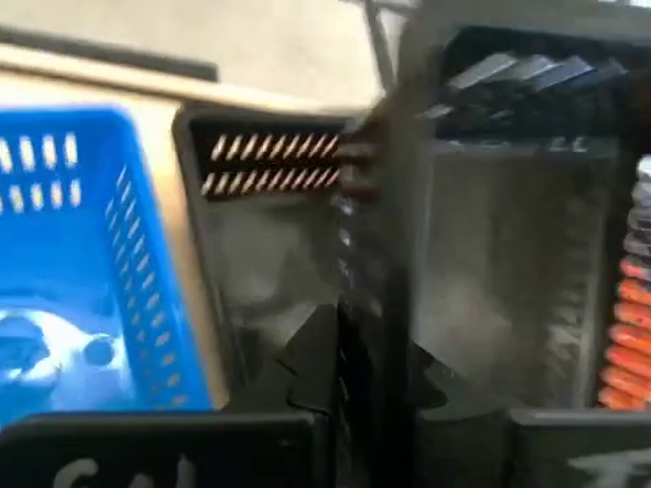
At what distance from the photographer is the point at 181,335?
0.137 m

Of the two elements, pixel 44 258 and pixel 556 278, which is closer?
pixel 556 278

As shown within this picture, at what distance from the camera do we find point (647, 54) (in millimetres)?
76

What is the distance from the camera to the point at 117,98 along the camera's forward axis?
0.231 m

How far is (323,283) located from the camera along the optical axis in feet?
0.748

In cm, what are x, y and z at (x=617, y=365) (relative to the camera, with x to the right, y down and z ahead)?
(9.5, 4.0, 14.7)

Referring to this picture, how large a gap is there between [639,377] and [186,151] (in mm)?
171

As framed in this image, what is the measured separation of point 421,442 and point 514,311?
0.099 meters

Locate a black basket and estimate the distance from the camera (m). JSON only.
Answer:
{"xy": [261, 258], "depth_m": 0.217}

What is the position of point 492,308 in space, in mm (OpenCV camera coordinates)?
(53, 20, 141)

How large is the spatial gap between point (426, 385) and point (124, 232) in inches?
5.44

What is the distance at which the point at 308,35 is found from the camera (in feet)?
5.400

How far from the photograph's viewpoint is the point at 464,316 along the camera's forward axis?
139 mm

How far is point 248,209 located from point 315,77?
1470 mm

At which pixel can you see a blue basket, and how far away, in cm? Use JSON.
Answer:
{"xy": [10, 273], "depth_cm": 16.5}

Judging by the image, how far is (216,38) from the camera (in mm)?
1435

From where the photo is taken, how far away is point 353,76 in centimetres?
166.9

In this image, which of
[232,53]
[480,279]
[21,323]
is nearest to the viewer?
[480,279]

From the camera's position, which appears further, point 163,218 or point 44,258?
point 163,218
